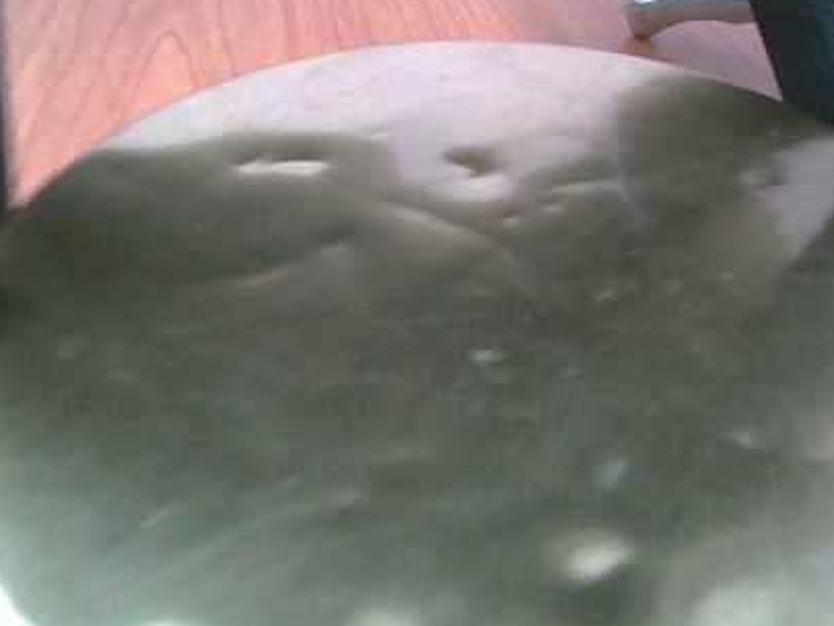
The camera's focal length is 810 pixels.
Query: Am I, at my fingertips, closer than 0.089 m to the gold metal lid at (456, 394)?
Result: Yes.
